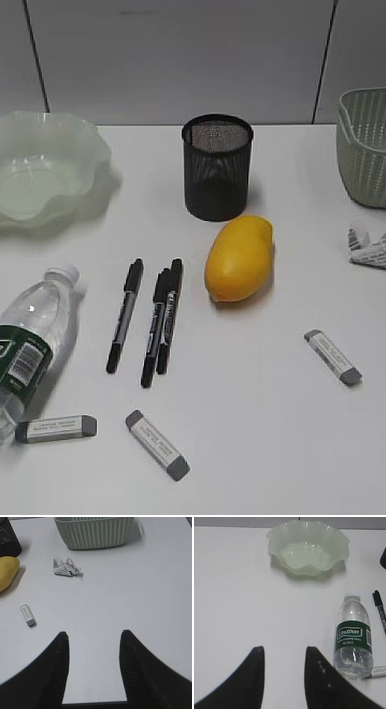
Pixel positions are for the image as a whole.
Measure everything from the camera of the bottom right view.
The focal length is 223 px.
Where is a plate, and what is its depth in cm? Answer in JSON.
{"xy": [308, 545], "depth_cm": 64.3}
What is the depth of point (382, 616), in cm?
46.3
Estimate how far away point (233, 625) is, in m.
0.44
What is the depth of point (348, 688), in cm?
7.9
